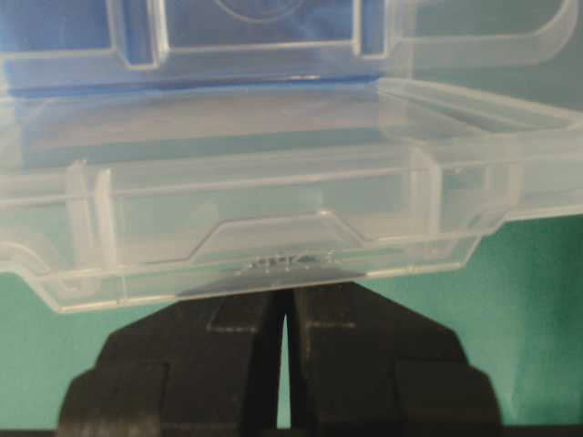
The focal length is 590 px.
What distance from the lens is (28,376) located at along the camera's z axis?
269mm

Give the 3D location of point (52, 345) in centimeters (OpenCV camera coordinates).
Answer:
(-10.6, 5.4, 26.6)

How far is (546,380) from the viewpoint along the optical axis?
11.91 inches

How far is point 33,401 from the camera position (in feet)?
0.899

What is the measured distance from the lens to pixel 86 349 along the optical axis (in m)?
0.268

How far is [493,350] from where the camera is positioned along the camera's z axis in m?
0.293

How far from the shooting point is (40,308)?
0.261 metres

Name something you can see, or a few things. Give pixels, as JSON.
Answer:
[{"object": "lid", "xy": [254, 200]}]

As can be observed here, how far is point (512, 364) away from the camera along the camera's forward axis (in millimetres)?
297

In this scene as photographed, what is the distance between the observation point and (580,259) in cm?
27.8

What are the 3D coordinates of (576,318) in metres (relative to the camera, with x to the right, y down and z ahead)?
(0.143, 0.045, 0.292)
